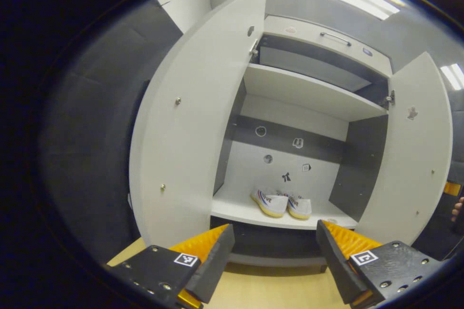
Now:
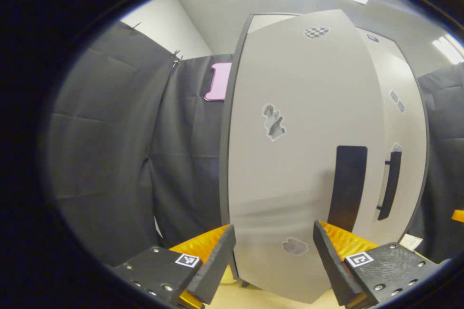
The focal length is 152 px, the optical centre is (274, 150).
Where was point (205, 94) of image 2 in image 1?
hidden
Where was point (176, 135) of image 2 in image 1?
hidden
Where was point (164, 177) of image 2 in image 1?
hidden
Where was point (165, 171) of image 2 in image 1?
hidden
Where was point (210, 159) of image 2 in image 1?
hidden
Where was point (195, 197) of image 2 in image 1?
hidden
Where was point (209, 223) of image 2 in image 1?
hidden
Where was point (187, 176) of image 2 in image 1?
hidden
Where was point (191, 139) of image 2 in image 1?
hidden
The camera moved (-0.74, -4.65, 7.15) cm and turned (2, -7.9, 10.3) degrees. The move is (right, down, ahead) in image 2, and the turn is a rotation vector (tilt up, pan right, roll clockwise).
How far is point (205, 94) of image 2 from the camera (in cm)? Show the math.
Same point in image 1: hidden, so can't triangulate
Depth by eye ≈ 88.0 cm
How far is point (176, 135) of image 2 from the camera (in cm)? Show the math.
Same point in image 1: hidden, so can't triangulate
Depth by eye ≈ 82.6 cm
